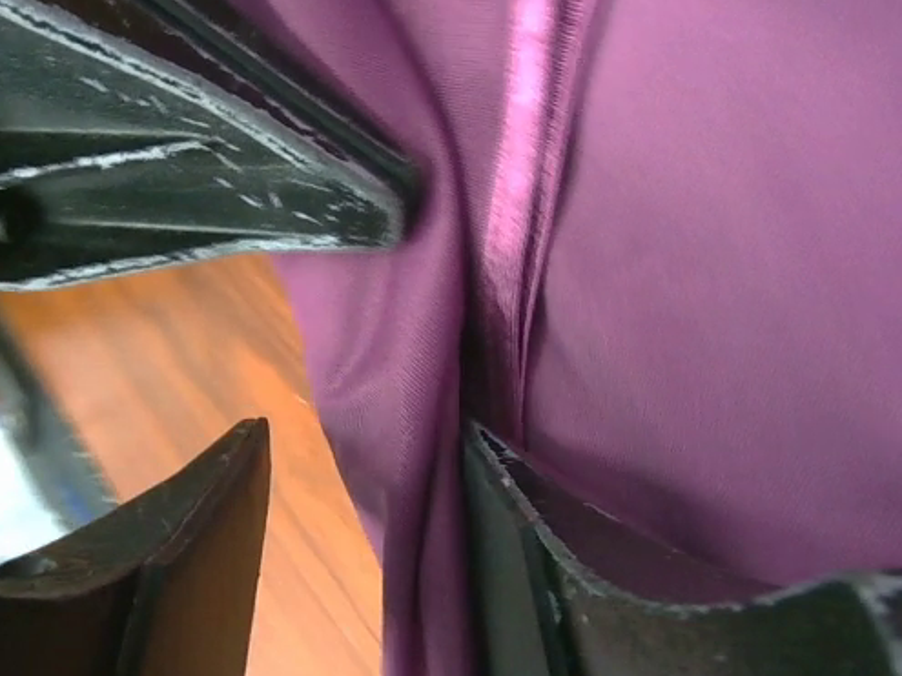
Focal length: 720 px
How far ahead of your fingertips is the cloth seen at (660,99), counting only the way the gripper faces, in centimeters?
1
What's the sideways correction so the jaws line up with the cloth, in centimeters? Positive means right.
4
